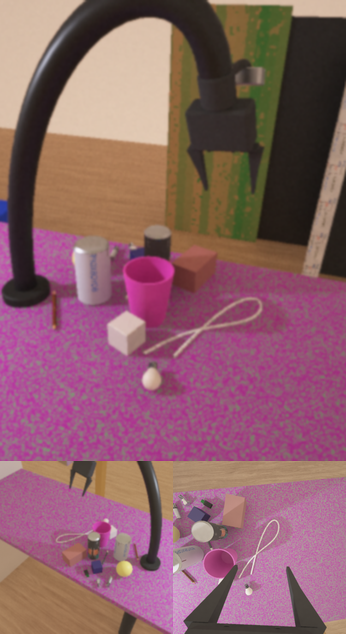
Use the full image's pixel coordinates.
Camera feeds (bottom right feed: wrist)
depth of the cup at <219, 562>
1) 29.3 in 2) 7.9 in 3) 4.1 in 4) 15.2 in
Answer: 4) 15.2 in
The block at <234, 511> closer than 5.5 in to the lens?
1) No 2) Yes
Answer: 1) No
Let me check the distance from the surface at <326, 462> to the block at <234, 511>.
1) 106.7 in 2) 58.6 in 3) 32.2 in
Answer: 2) 58.6 in
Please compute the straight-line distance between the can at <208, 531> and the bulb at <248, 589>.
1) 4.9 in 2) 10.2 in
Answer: 2) 10.2 in
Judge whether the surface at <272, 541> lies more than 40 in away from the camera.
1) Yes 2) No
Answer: 2) No
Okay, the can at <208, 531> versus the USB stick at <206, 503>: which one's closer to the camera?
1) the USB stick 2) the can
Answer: 2) the can
